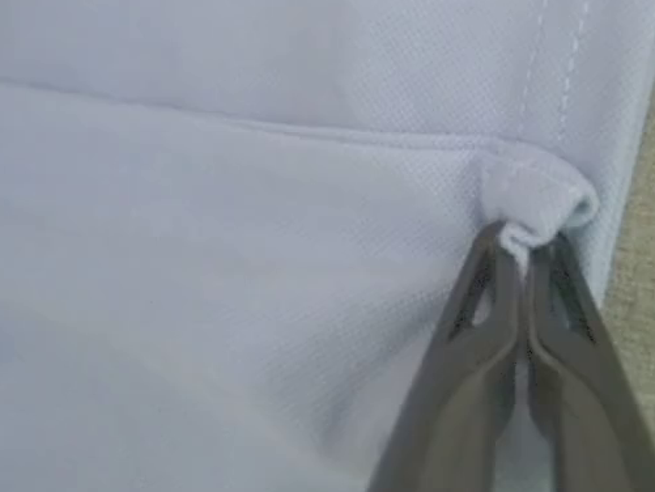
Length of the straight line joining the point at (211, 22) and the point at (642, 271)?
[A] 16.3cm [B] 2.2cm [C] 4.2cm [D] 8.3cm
D
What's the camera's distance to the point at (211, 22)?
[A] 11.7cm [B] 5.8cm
A
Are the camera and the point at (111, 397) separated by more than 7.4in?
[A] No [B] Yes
A
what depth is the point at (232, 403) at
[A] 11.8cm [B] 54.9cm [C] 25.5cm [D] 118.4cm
A
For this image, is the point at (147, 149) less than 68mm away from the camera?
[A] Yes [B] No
B
